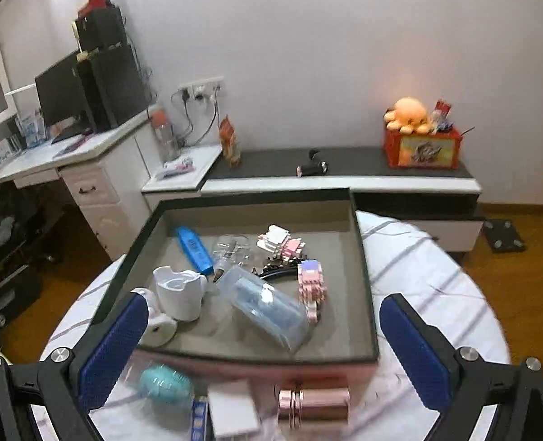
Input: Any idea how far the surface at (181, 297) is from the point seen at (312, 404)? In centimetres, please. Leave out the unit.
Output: 16.3
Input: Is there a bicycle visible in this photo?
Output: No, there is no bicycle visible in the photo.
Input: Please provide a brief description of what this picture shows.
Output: Two dark gripper fingers reach towards an open bin of assorted small items on a white marbled table, with a counter and shelves in the background.
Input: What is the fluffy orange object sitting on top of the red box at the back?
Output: A plush toy
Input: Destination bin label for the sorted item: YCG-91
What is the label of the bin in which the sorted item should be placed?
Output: YCG-91
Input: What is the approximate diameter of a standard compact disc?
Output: About 12 centimetres
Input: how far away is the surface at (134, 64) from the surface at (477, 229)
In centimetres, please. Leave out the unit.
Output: 175.3
